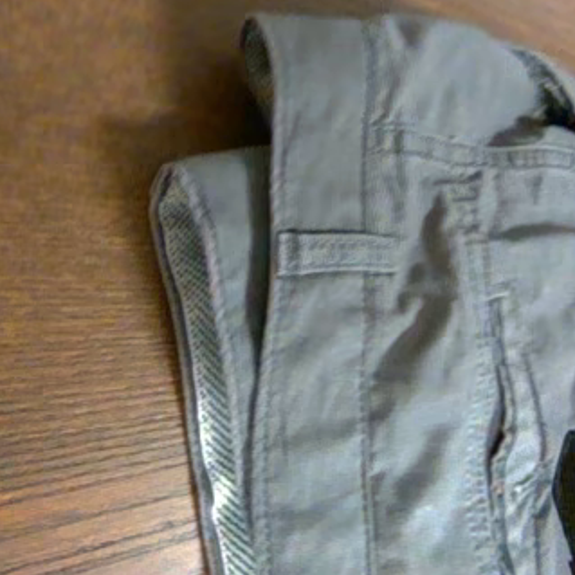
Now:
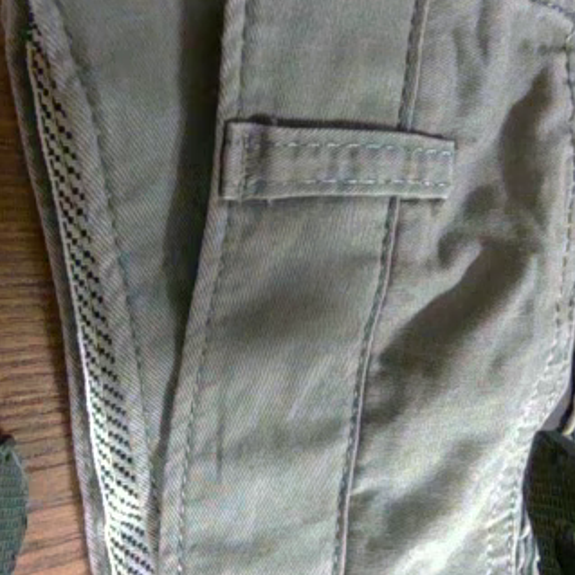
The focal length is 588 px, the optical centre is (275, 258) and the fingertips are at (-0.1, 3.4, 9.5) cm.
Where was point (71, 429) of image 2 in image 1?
[188, 437]
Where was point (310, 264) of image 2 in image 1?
[326, 312]
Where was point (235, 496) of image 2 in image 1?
[297, 476]
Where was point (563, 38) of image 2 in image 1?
[446, 175]
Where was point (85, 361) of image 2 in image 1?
[198, 385]
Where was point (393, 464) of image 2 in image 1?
[394, 449]
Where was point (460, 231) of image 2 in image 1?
[408, 292]
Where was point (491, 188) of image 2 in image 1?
[421, 264]
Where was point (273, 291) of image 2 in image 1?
[308, 330]
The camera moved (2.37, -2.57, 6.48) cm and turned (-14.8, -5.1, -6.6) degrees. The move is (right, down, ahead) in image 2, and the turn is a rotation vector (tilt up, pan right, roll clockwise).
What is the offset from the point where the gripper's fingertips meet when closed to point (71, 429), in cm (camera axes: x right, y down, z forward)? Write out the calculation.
Same point in image 1: (188, 437)
Lens distortion: small
Without the rotation = (188, 437) rotated by (14.8, 5.1, 6.6) degrees = (233, 272)
Shift in x = 233 - 71 = 162 px
Pixels from centre = 233 - 275 = -42 px
Depth = (focal length × move right - pixels from centre × move ahead) / shift = (588 × 2.37 - (-42) × 6.48) / 162 = (1393.56 - (-272.16)) / 162 = 1665.72 / 162 = 10.3 cm
Right of the camera = (x - centre x) × depth / focal length = (71 - 275) × 10.3 / 588 = -3.6 cm
Down from the camera = (y - centre y) × depth / focal length = (429 - 258) × 10.3 / 588 = 3.0 cm
Offset = (right, down, depth) - fingertips = (-3.6, 3.0, 10.3) - (-0.1, 3.4, 9.5) = (-3.5, -0.4, 0.8) cm
Between the fingers? maybe
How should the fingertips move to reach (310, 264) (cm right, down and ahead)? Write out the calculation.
Same point in image 1: (326, 312)
Lens distortion: small
Without the rotation = (326, 312) rotated by (14.8, 5.1, 6.6) degrees = (382, 168)
Shift in y = 168 - 264 = -96 px
Pixels from centre = 168 - 258 = -90 px
Depth = (focal length × move down - pixels from centre × move ahead) / shift = (588 × (-2.57) - (-90) × 6.48) / (-96) = (-1511.16 - (-583.2)) / (-96) = -927.96 / (-96) = 9.7 cm
Right of the camera = (x - centre x) × depth / focal length = (310 - 275) × 9.7 / 588 = 0.6 cm
Down from the camera = (y - centre y) × depth / focal length = (264 - 258) × 9.7 / 588 = 0.1 cm
Offset = (right, down, depth) - fingertips = (0.6, 0.1, 9.7) - (-0.1, 3.4, 9.5) = (0.7, -3.3, 0.2) cm
Between the fingers? no
